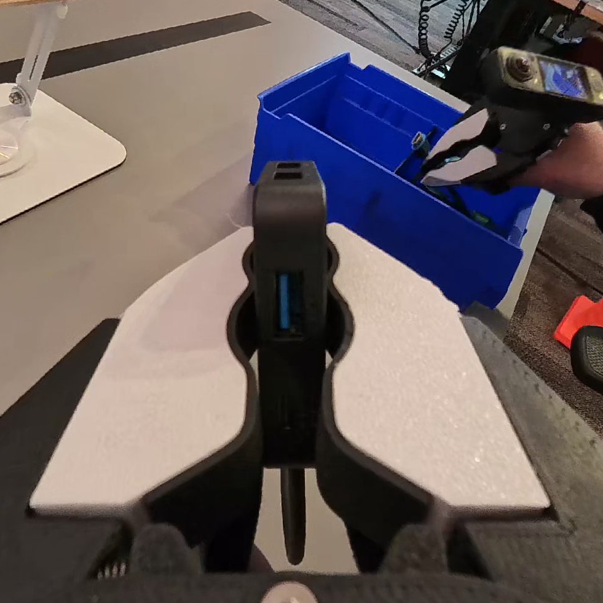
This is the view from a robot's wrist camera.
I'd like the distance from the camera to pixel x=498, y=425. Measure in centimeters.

Depth: 7.5 cm.

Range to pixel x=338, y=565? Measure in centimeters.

31.7 cm.

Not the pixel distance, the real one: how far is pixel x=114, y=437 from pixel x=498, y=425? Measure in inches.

It's about 2.2 in.

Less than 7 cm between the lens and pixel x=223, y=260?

no

